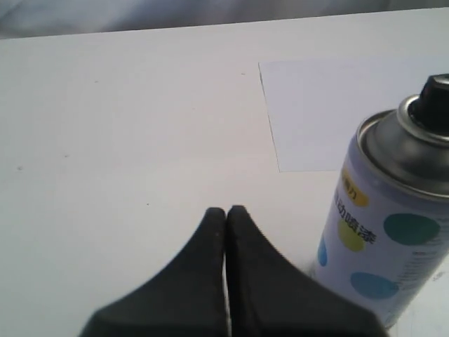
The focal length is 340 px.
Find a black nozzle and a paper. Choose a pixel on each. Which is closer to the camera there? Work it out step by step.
Black nozzle: pixel (429, 111), depth ≈ 13.6 cm
Paper: pixel (318, 98), depth ≈ 40.7 cm
Depths: 13.6 < 40.7
Closer: black nozzle
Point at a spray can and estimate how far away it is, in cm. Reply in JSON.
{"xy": [384, 243], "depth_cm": 15.8}
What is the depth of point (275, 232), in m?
0.275
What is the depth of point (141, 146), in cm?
35.3
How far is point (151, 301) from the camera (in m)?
0.066
